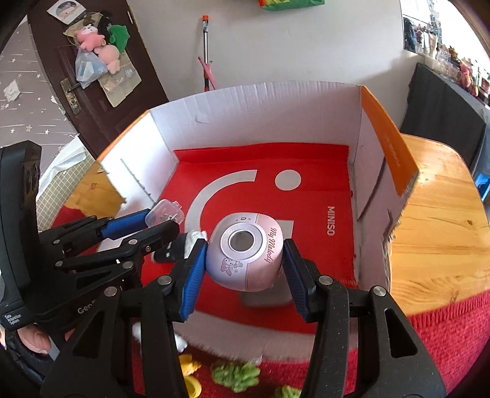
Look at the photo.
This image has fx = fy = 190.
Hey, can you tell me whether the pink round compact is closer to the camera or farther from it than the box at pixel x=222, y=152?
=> closer
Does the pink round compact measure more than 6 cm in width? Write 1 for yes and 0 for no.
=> 0
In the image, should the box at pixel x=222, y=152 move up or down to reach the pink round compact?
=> down
